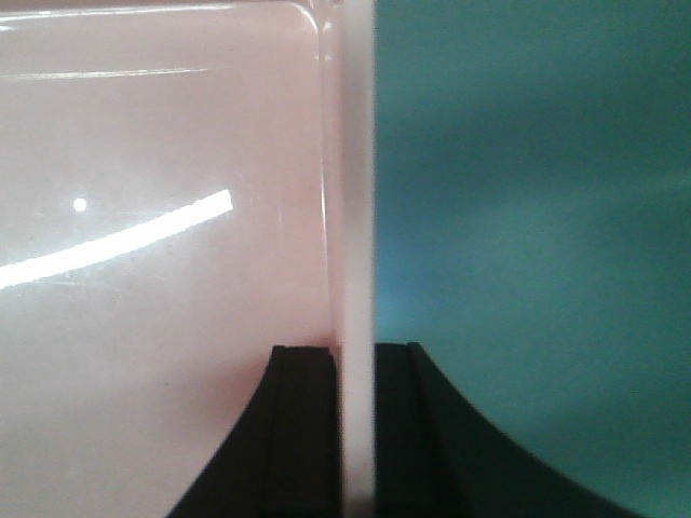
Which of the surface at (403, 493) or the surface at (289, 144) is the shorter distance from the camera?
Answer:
The surface at (403, 493)
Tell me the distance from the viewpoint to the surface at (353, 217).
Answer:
Approx. 178 mm
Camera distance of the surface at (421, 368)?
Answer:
Approx. 97 mm
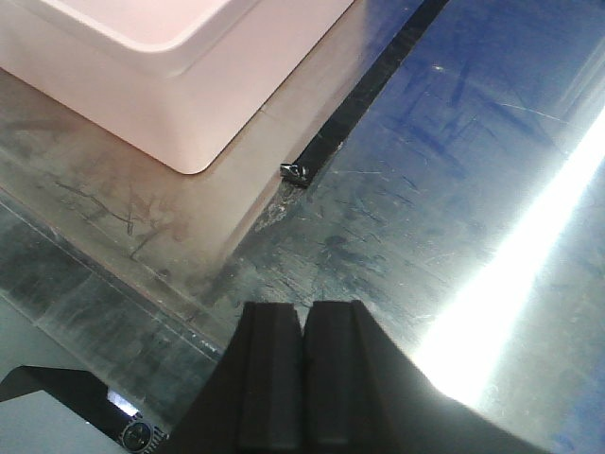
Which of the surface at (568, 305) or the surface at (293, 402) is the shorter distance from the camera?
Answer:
The surface at (293, 402)
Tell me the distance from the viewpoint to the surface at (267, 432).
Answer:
Approx. 71 mm
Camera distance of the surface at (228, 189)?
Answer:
Approx. 262 mm
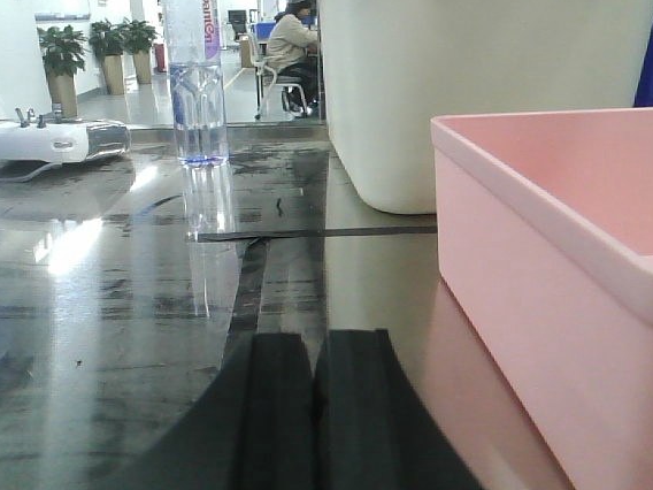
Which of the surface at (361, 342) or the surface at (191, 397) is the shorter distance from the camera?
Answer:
The surface at (361, 342)
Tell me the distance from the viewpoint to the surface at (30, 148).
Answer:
Approx. 579 mm
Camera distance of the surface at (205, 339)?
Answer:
Approx. 303 mm
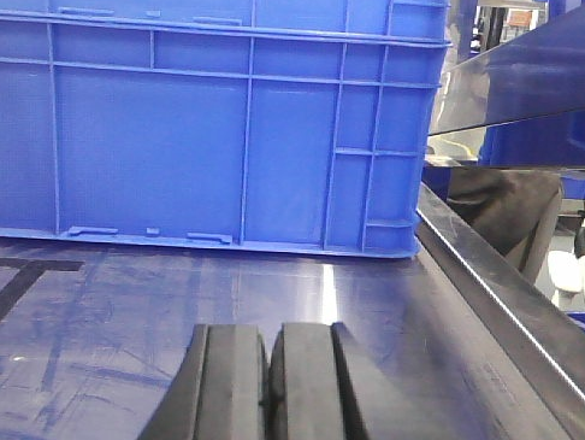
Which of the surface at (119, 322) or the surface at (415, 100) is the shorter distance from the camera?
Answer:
The surface at (119, 322)
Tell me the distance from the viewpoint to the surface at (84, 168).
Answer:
Approx. 439 mm
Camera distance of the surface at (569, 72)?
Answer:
Approx. 435 mm
